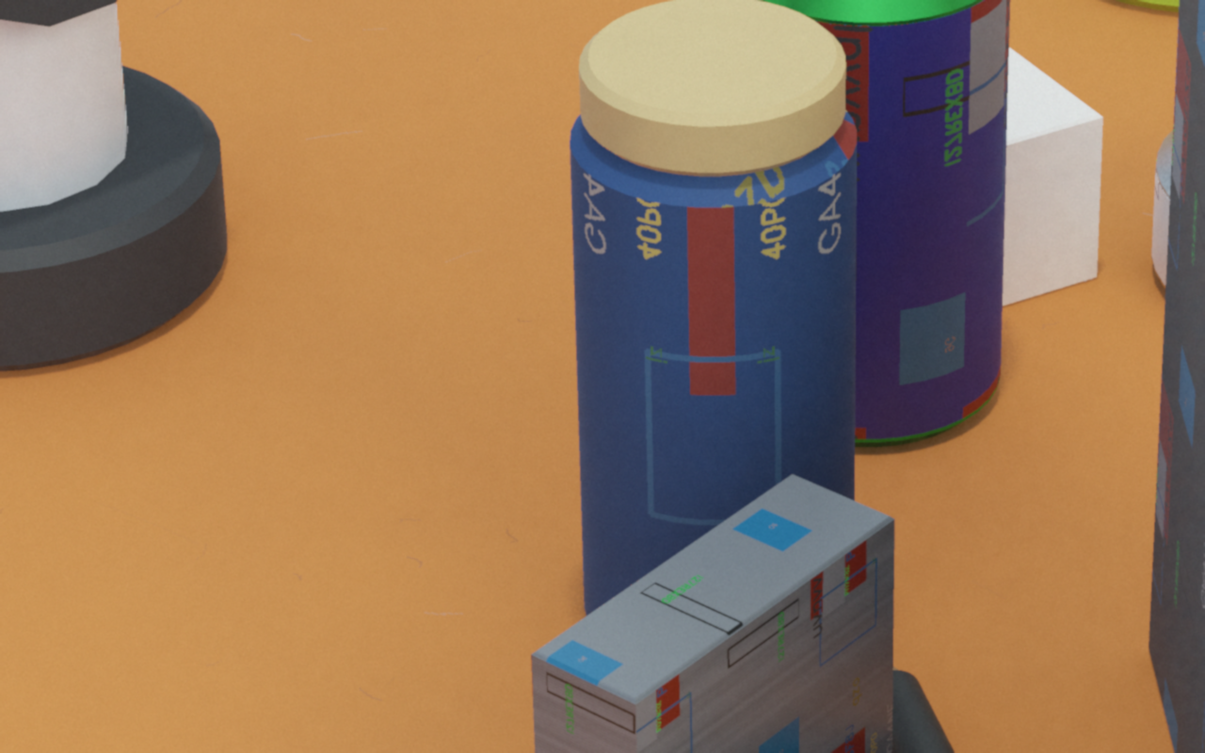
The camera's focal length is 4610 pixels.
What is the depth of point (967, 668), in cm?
103.8
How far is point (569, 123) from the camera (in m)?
1.260
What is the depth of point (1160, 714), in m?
1.022
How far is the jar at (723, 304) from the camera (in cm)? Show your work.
Actual size ≈ 6.1 cm
Edge pixels: (575, 309), (855, 300)
Apparent size = √((855 - 575)² + (309 - 300)²) = 280 px
Depth = focal length × actual size / apparent size = 4610 × 6.1 / 280 = 100.4 cm
